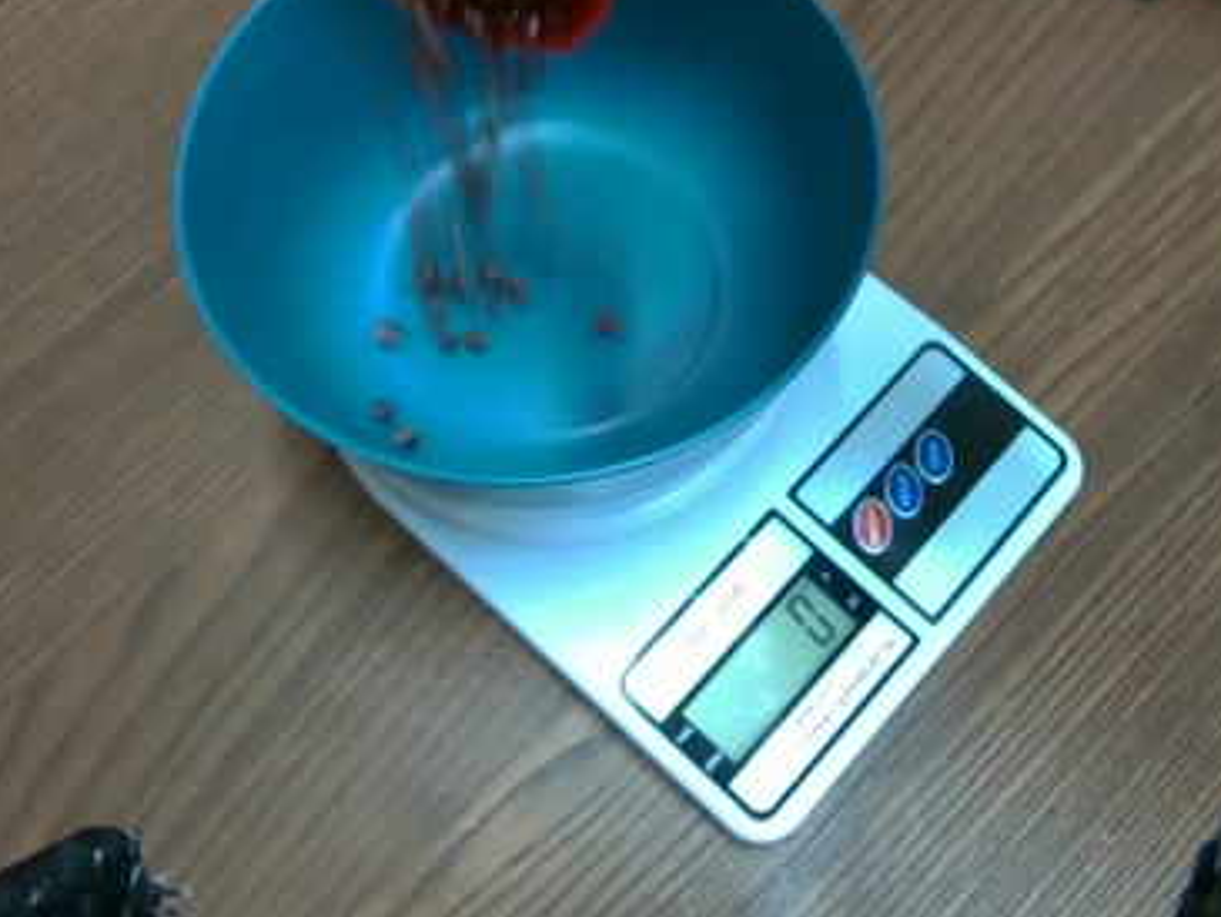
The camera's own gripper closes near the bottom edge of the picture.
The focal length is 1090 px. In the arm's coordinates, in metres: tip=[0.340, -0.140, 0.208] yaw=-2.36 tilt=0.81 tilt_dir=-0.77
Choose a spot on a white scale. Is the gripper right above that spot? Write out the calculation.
White scale: at (750, 584)
Where the gripper would land: (695, 907)
Error right in the image ≈ 0.015 m
Error up in the image ≈ 0.085 m
Image right, in the arm's axes = (cos(yaw), sin(yaw)) = (cos(-2.36), sin(-2.36)) = (-0.710, -0.704)
Image up, in the arm's axes = (-sin(yaw), cos(yaw)) = (0.704, -0.710)
Move = error right × image right + error up × image up = 0.015 × (-0.710, -0.704) + 0.085 × (0.704, -0.710) = (0.049, -0.071) m
New position = tip + move = (0.340, -0.140) + (0.049, -0.071) = (0.389, -0.211) m
Distance to move = √(0.049² + (-0.071)²) = 0.086 m
Lined up (within 0.02 m)? 0.086 ≥ 0.02, so no
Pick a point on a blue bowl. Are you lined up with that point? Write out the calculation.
Blue bowl: at (690, 175)
Where the gripper would land: (695, 907)
Error right in the image ≈ -0.002 m
Error up in the image ≈ 0.204 m
Image right, in the arm's axes = (cos(yaw), sin(yaw)) = (cos(-2.36), sin(-2.36)) = (-0.710, -0.704)
Image up, in the arm's axes = (-sin(yaw), cos(yaw)) = (0.704, -0.710)
Move = error right × image right + error up × image up = -0.002 × (-0.710, -0.704) + 0.204 × (0.704, -0.710) = (0.145, -0.143) m
New position = tip + move = (0.340, -0.140) + (0.145, -0.143) = (0.485, -0.283) m
Distance to move = √(0.145² + (-0.143)²) = 0.204 m
Lined up (within 0.02 m)? 0.204 ≥ 0.02, so no
